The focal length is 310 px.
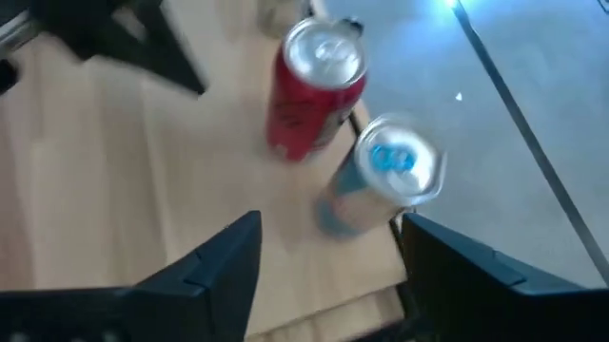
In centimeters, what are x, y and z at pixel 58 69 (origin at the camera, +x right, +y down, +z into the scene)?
(-27.9, -11.3, 33.8)

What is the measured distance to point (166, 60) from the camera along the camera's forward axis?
17.4 cm

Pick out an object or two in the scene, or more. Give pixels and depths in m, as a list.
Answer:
- blue can [395, 166]: 0.163 m

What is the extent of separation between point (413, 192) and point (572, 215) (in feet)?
5.690

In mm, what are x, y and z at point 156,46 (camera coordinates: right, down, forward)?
(-86, -70, 171)

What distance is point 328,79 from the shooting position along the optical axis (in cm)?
19.2

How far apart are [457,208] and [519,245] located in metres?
0.313

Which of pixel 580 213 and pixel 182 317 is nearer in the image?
pixel 182 317

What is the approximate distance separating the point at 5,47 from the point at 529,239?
167.9 centimetres

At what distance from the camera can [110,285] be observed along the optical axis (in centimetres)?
27.6

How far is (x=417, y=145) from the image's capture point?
0.559 feet

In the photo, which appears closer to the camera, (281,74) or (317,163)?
(281,74)

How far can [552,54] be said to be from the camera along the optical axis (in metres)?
1.773

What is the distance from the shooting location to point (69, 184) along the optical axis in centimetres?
29.9

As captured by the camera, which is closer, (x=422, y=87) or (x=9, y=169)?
(x=9, y=169)

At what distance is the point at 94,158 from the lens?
0.312 meters

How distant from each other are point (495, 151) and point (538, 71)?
64.3 cm

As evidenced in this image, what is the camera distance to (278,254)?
26.8 cm
